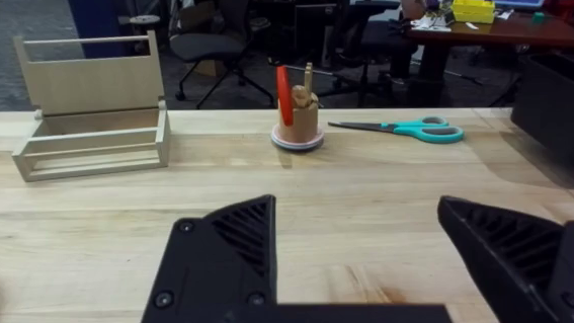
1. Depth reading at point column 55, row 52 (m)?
3.48m
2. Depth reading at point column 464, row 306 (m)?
0.33m
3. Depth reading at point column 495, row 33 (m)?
1.49m
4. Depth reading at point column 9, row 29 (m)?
4.07m
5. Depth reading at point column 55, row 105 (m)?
0.53m
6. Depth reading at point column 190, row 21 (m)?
2.84m
